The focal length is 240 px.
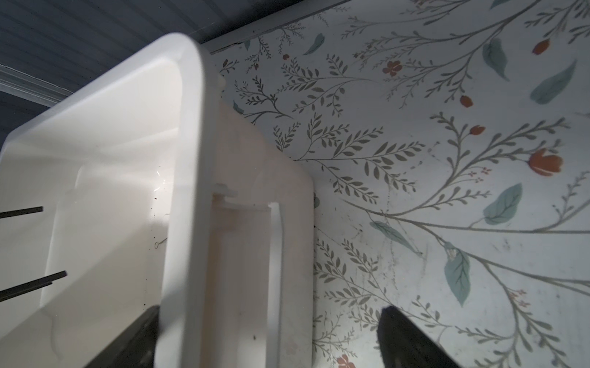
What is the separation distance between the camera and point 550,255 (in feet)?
0.557

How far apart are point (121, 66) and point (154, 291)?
0.324 m

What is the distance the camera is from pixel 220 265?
0.102 meters

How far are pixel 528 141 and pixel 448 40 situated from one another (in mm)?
96

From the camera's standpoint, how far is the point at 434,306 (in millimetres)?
192

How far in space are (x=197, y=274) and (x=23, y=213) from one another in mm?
313

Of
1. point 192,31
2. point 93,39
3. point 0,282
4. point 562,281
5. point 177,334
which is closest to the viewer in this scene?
point 177,334

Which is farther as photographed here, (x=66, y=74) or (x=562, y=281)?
(x=66, y=74)

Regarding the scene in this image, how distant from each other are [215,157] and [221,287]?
0.168ft

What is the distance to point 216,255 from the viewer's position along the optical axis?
0.101 metres

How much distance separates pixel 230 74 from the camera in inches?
13.11

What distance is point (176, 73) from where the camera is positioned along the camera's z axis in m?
0.107

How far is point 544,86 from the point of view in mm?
183

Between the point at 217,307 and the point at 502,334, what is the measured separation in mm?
188

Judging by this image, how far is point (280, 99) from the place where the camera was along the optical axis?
28.6 cm

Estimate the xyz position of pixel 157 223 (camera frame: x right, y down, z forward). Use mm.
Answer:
(-215, 57, 363)

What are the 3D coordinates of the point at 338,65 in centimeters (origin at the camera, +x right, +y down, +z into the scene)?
(4.4, -11.6, 25.8)

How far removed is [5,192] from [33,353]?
0.543ft

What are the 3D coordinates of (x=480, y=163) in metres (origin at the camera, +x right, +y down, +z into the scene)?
(0.135, -0.014, 0.193)

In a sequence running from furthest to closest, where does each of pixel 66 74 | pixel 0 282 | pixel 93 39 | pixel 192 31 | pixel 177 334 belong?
pixel 66 74 > pixel 93 39 > pixel 192 31 > pixel 0 282 > pixel 177 334

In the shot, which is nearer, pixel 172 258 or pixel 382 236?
pixel 172 258

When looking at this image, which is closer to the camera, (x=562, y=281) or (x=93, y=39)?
(x=562, y=281)

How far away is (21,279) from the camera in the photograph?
0.243m
